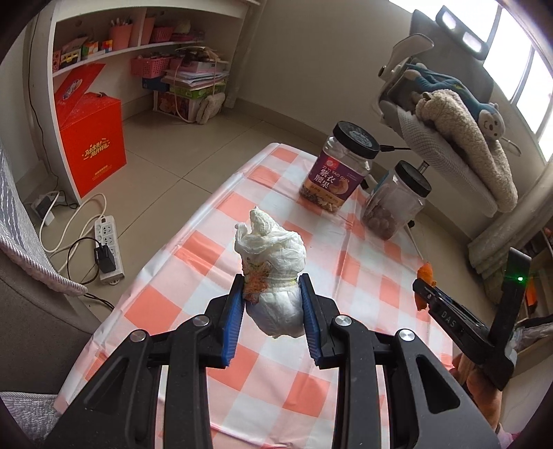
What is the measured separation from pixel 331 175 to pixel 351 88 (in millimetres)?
912

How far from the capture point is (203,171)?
79.6 cm

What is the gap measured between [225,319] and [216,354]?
0.017m

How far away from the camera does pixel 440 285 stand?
0.813 m

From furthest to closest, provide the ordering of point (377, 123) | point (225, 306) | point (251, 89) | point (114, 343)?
1. point (251, 89)
2. point (377, 123)
3. point (114, 343)
4. point (225, 306)

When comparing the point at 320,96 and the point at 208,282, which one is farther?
the point at 320,96

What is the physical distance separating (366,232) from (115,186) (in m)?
0.816

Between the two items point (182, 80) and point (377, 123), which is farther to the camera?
point (377, 123)

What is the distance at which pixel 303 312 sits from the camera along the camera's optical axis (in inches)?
3.84

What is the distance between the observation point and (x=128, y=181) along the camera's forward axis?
64.9 cm

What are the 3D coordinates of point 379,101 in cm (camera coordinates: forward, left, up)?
(63.3, -41.2, 48.8)

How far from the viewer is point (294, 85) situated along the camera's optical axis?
1.008 m

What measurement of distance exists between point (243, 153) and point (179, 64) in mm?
591

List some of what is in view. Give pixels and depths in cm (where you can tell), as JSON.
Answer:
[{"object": "crumpled white tissue wad", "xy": [273, 276], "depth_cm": 10.5}, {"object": "power strip", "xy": [109, 248], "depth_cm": 41.4}, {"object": "peel", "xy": [424, 276], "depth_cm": 21.9}, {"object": "checked table", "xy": [214, 214], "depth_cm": 34.3}, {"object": "red box", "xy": [92, 142]}]

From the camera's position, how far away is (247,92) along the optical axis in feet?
3.655

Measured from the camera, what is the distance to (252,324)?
254mm

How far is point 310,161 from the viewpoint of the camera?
20.81 inches

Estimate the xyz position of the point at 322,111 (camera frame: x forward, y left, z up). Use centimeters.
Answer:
(107.1, -29.0, 67.6)
